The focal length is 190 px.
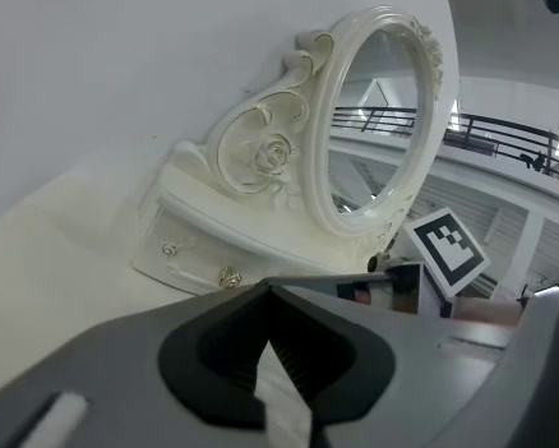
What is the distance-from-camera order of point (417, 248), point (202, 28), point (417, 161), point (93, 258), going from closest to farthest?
point (417, 248) < point (202, 28) < point (93, 258) < point (417, 161)

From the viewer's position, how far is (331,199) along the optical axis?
15.84 inches

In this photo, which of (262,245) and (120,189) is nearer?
(262,245)

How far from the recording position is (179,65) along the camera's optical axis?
190mm

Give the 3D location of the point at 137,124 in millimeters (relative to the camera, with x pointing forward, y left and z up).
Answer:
(198, 193, 129)

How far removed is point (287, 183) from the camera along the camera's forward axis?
339 mm

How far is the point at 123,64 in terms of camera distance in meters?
0.15

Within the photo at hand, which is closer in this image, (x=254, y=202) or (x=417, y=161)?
(x=254, y=202)

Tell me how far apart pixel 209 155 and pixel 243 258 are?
148 mm

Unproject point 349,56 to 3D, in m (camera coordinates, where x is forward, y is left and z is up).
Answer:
(0.259, -0.132, 0.295)

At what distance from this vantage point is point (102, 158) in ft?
0.62

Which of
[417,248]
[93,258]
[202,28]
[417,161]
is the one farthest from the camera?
[417,161]

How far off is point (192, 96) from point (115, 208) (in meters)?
0.20

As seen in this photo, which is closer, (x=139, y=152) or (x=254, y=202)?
(x=139, y=152)

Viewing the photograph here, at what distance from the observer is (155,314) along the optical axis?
0.07 meters

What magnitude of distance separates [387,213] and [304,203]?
14.61 inches

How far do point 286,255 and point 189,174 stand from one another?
171mm

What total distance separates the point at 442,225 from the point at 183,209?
209 millimetres

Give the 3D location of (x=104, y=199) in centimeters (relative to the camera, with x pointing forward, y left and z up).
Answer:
(20.9, 24.6, 2.6)

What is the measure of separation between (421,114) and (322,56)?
53.7 cm

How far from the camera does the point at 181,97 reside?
213 mm

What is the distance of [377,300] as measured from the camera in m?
0.14

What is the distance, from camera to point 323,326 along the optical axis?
7.3 centimetres
